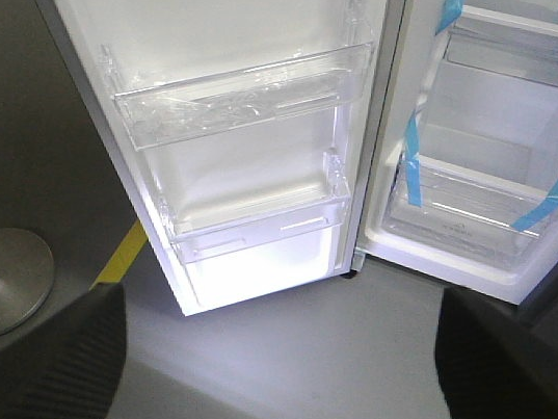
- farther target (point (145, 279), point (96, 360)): point (145, 279)
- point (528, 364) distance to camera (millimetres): 85
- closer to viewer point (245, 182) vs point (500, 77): point (245, 182)
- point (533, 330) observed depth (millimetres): 1015
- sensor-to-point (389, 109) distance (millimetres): 781
